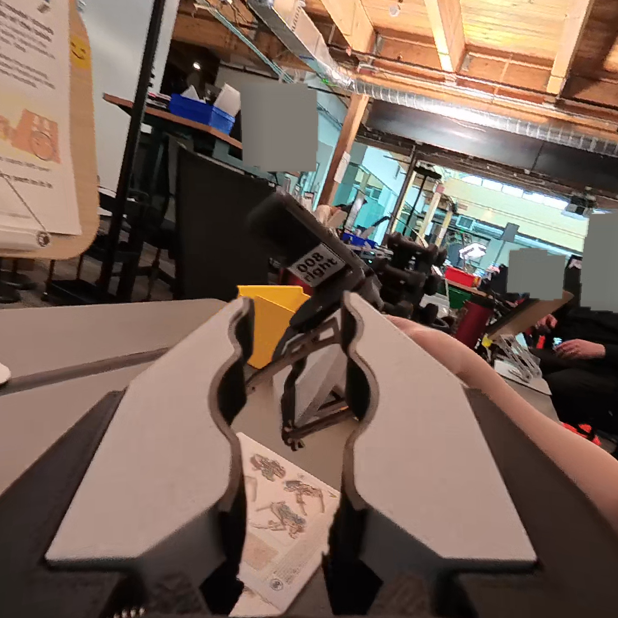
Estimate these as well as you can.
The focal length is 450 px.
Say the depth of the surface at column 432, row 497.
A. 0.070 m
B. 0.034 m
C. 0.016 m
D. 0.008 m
A. 0.070 m
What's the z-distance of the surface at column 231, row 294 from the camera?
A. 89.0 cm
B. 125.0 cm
B. 125.0 cm
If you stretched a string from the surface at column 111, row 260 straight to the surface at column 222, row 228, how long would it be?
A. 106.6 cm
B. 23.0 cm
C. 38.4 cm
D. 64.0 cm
A. 106.6 cm
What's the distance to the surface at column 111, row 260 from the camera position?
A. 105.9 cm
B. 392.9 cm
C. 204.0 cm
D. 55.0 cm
C. 204.0 cm
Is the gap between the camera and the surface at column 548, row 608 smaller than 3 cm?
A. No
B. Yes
A. No
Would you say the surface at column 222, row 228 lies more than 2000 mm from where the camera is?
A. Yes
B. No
B. No
